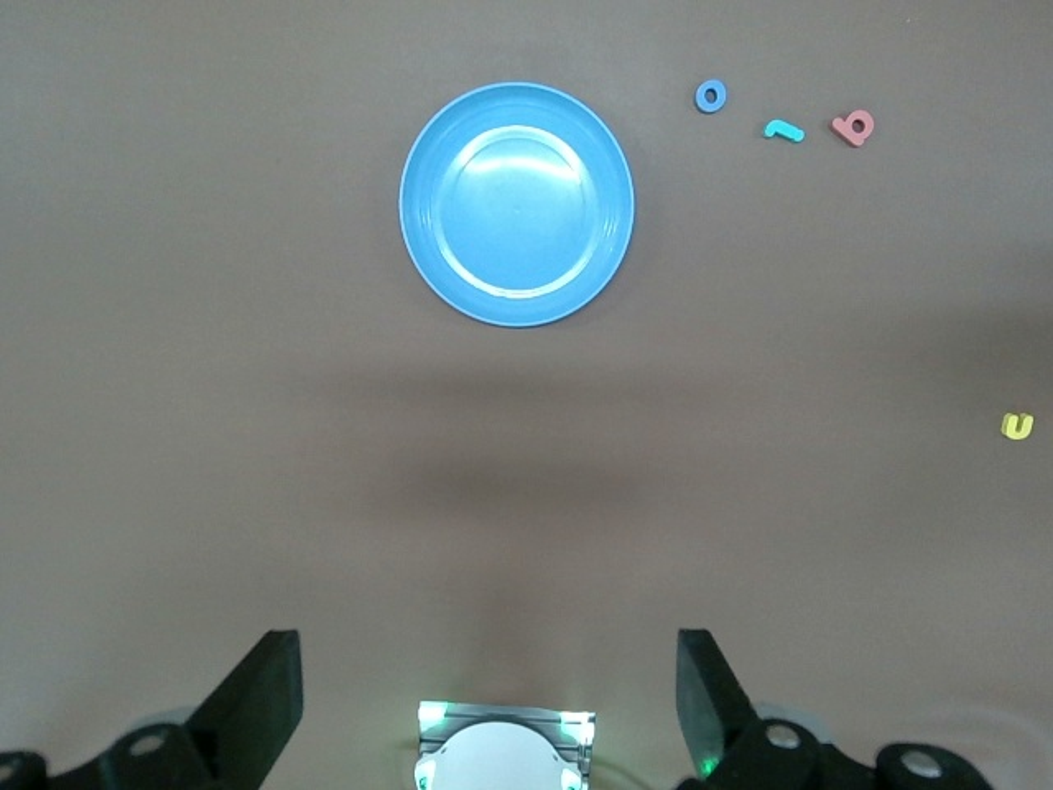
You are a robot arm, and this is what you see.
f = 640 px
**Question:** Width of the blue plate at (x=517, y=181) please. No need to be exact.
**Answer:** It's about 199 mm across.

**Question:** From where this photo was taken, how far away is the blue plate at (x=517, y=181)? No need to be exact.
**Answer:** Its depth is about 547 mm.

